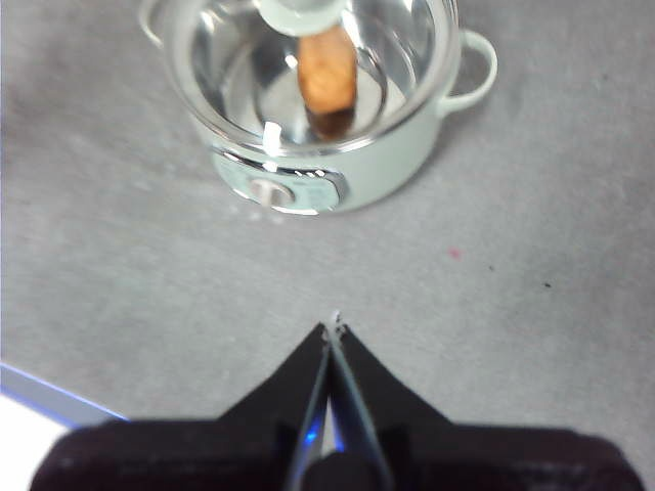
- between the surface at (84, 228) and the surface at (343, 69) which is further from camera
- the surface at (84, 228)
- Please determine whether the surface at (506, 69) is closer to the camera than the potato located at (329, 73).
- no
- Judging by depth only, is the surface at (479, 377) nearer to the viewer than the surface at (32, 45)?
- yes
